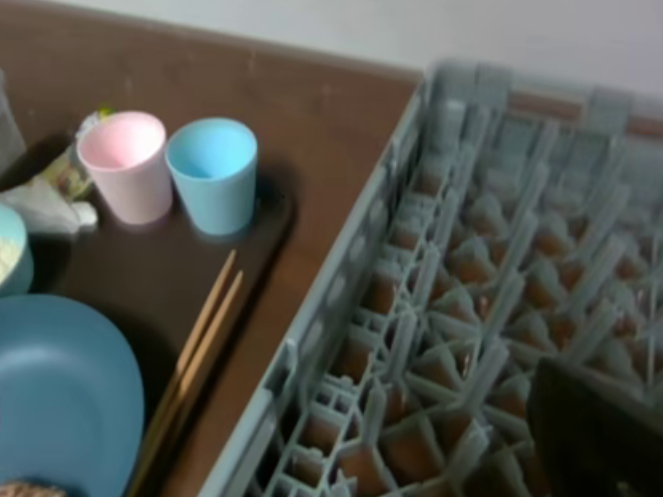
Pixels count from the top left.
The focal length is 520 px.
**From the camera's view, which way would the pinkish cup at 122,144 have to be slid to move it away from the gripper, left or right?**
left

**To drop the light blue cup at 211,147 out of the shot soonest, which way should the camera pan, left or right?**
right

